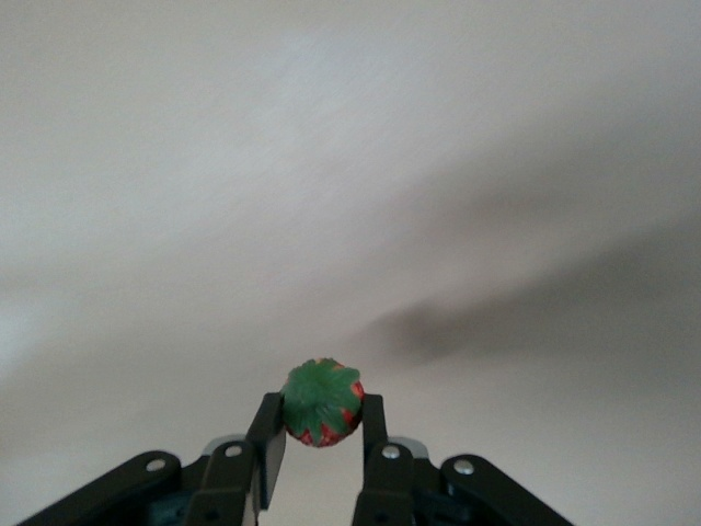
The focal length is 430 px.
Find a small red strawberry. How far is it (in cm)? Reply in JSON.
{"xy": [322, 393], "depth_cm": 14.8}
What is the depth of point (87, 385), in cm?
29.0
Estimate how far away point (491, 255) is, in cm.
21.3
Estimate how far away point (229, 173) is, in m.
0.231
